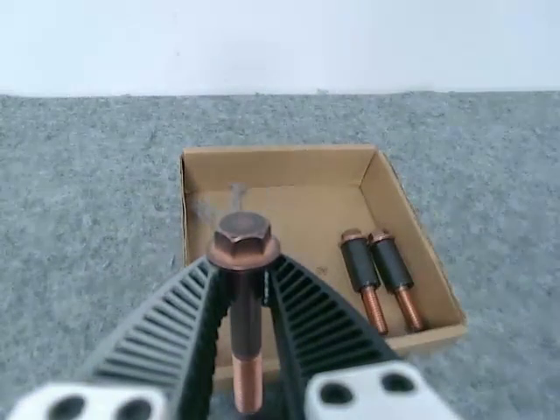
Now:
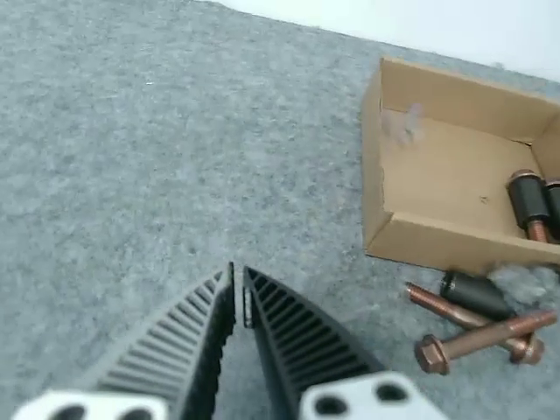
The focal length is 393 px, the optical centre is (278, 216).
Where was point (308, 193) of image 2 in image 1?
hidden
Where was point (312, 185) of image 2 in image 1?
hidden
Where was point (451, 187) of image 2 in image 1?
hidden
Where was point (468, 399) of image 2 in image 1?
out of view
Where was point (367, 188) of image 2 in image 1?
hidden
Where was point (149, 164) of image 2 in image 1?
out of view
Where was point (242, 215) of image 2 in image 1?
hidden
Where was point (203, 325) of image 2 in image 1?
on the gripper
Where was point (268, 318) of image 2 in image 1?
on the gripper
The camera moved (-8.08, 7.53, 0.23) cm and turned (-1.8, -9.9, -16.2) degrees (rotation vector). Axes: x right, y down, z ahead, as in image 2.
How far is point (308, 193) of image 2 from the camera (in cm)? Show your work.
Same point in image 1: hidden, so can't triangulate
Estimated depth ≈ 24.8 cm
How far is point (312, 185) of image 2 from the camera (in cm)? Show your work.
Same point in image 1: hidden, so can't triangulate
Estimated depth ≈ 25.3 cm
